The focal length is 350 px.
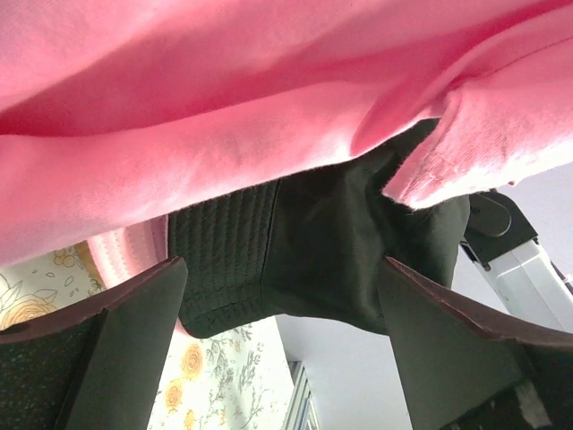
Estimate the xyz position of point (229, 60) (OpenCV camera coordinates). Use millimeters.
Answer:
(-23, -62, 134)

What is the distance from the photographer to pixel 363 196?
19.7 cm

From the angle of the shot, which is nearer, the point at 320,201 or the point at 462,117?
the point at 462,117

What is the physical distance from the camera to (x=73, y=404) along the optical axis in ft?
0.24

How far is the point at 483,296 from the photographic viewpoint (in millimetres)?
575

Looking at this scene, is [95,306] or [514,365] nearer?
[514,365]

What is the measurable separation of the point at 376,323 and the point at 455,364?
5.14 inches

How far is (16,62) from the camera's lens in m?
0.10

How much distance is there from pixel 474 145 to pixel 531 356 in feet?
0.24

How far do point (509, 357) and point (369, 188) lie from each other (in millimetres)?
141

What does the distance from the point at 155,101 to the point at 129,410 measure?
11.2 centimetres

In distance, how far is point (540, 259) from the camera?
34.1cm

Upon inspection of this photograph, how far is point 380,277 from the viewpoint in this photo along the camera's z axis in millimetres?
152

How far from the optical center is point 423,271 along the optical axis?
0.686 ft

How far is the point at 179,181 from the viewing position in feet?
0.43

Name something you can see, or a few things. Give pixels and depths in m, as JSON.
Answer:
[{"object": "black hat", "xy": [313, 242], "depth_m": 0.201}]

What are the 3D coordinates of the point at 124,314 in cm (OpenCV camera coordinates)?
(-4.5, 2.6, 9.4)

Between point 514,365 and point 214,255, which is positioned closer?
point 514,365
